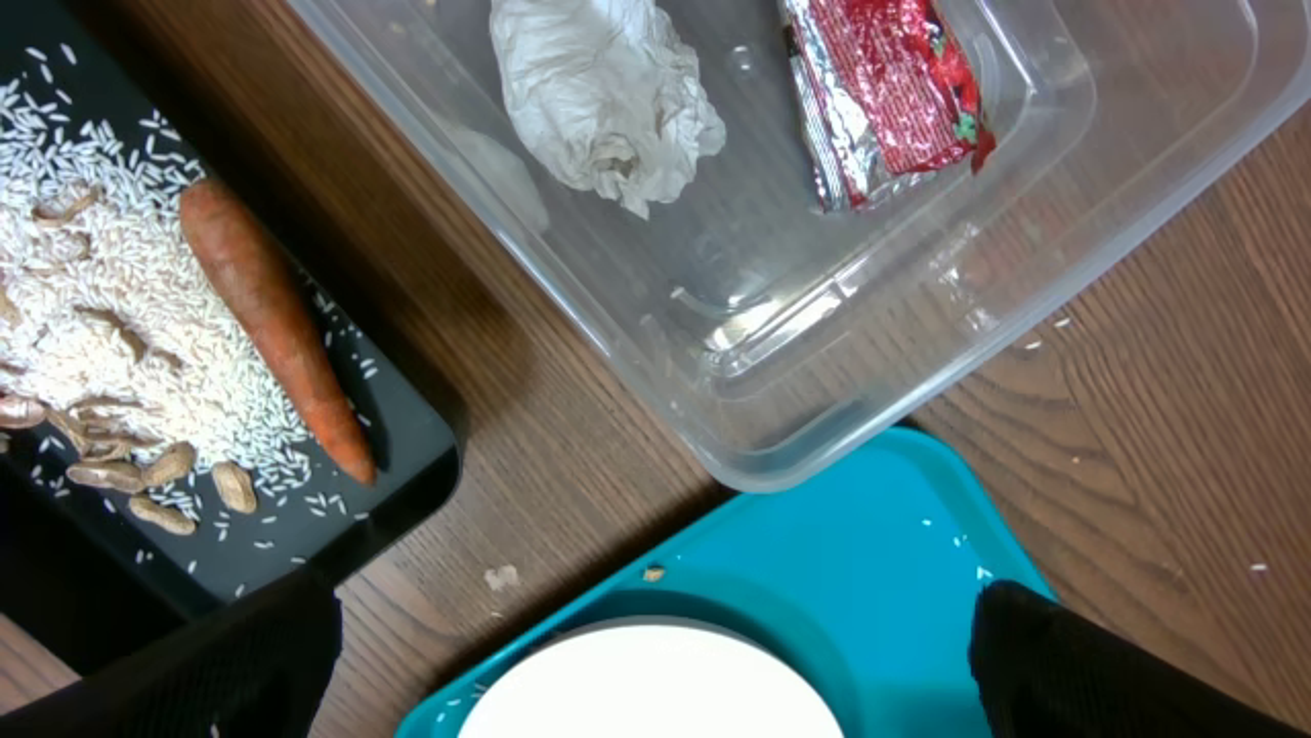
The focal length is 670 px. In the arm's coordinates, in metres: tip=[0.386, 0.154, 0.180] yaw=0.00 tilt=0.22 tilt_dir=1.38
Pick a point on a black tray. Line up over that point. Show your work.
Black tray: pixel (103, 591)
Spot straight below the gripper: (637, 349)
Offset right in the picture ≈ -0.227 m
Offset up in the picture ≈ -0.106 m
Picture right, in the arm's axes = (cos(yaw), sin(yaw)) = (cos(0.00), sin(0.00)) = (1.000, 0.000)
Picture up, in the arm's axes = (-sin(yaw), cos(yaw)) = (0.000, 1.000)
Move = offset right · picture right + offset up · picture up = -0.227 · (1.000, 0.000) + (-0.106) · (0.000, 1.000) = (-0.227, -0.106) m
Goal = tip + move = (0.386, 0.154) + (-0.227, -0.106) = (0.159, 0.048) m
Distance to move = √((-0.227)² + (-0.106)²) = 0.251 m
Lined up to begin with (within 0.02 m)? 0.251 ≥ 0.02, so no
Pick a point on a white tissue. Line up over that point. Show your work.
White tissue: pixel (617, 121)
Spot straight below the gripper: (637, 349)
Offset right in the picture ≈ -0.007 m
Offset up in the picture ≈ 0.082 m
Picture right, in the arm's axes = (cos(yaw), sin(yaw)) = (cos(0.00), sin(0.00)) = (1.000, 0.000)
Picture up, in the arm's axes = (-sin(yaw), cos(yaw)) = (0.000, 1.000)
Move = offset right · picture right + offset up · picture up = -0.007 · (1.000, 0.000) + 0.082 · (0.000, 1.000) = (-0.007, 0.082) m
Goal = tip + move = (0.386, 0.154) + (-0.007, 0.082) = (0.379, 0.236) m
Distance to move = √((-0.007)² + 0.082²) = 0.082 m
Lined up to begin with (within 0.02 m)? 0.082 ≥ 0.02, so no
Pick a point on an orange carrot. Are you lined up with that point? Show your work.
Orange carrot: pixel (238, 255)
Spot straight below the gripper: (637, 349)
Offset right in the picture ≈ -0.140 m
Offset up in the picture ≈ 0.038 m
Picture right, in the arm's axes = (cos(yaw), sin(yaw)) = (cos(0.00), sin(0.00)) = (1.000, 0.000)
Picture up, in the arm's axes = (-sin(yaw), cos(yaw)) = (0.000, 1.000)
Move = offset right · picture right + offset up · picture up = -0.140 · (1.000, 0.000) + 0.038 · (0.000, 1.000) = (-0.140, 0.038) m
Goal = tip + move = (0.386, 0.154) + (-0.140, 0.038) = (0.246, 0.192) m
Distance to move = √((-0.140)² + 0.038²) = 0.145 m
Lined up (within 0.02 m)? 0.145 ≥ 0.02, so no
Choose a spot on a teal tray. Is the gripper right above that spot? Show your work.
Teal tray: pixel (840, 566)
Spot straight below the gripper: (637, 349)
Offset right in the picture ≈ 0.093 m
Offset up in the picture ≈ -0.100 m
Picture right, in the arm's axes = (cos(yaw), sin(yaw)) = (cos(0.00), sin(0.00)) = (1.000, 0.000)
Picture up, in the arm's axes = (-sin(yaw), cos(yaw)) = (0.000, 1.000)
Move = offset right · picture right + offset up · picture up = 0.093 · (1.000, 0.000) + (-0.100) · (0.000, 1.000) = (0.093, -0.100) m
Goal = tip + move = (0.386, 0.154) + (0.093, -0.100) = (0.479, 0.054) m
Distance to move = √(0.093² + (-0.100)²) = 0.137 m
Lined up (within 0.02 m)? 0.137 ≥ 0.02, so no
